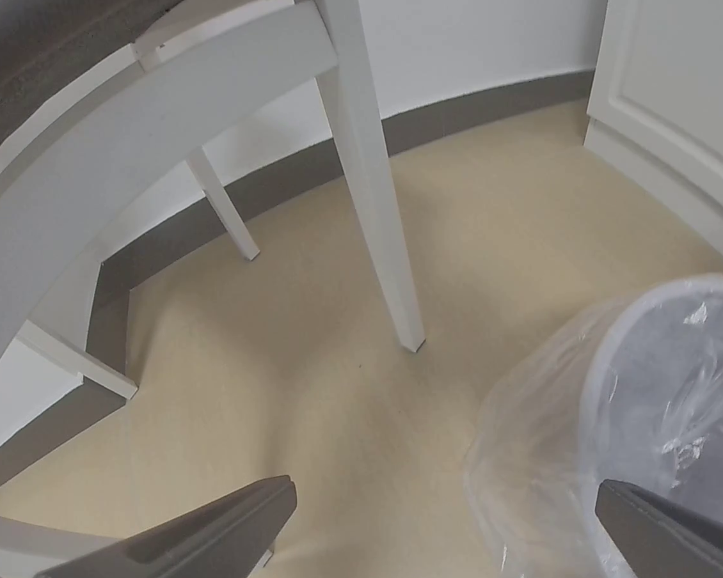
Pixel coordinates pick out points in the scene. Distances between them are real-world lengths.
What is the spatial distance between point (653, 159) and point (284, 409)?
2.561ft

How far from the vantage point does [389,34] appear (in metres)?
0.549

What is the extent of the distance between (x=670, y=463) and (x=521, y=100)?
87.0 centimetres

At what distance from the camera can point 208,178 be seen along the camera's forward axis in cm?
50.2

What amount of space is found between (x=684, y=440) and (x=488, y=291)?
33.2 centimetres

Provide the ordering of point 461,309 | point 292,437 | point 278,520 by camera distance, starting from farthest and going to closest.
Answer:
1. point 461,309
2. point 292,437
3. point 278,520

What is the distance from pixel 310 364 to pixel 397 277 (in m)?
0.215

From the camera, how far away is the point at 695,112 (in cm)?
32.9

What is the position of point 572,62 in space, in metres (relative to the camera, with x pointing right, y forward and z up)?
(0.524, 0.677, 0.634)

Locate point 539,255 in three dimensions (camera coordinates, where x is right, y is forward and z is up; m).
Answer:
(0.282, 0.480, 0.059)

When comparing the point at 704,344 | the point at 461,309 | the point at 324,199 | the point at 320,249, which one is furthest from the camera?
the point at 324,199

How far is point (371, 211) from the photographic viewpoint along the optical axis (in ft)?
0.841

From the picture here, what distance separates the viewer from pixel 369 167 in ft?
0.749

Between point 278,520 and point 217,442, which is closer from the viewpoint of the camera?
point 278,520

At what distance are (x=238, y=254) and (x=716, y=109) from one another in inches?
34.69

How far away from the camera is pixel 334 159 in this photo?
0.701 meters

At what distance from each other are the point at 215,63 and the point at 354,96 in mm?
88

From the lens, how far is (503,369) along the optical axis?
1.270 ft

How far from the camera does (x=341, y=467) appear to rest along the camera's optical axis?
1.212 feet

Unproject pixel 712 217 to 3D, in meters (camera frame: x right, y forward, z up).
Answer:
(0.609, 0.375, 0.153)

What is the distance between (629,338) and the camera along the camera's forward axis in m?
0.150

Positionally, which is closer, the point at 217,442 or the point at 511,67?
the point at 217,442

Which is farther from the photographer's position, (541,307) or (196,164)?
(196,164)
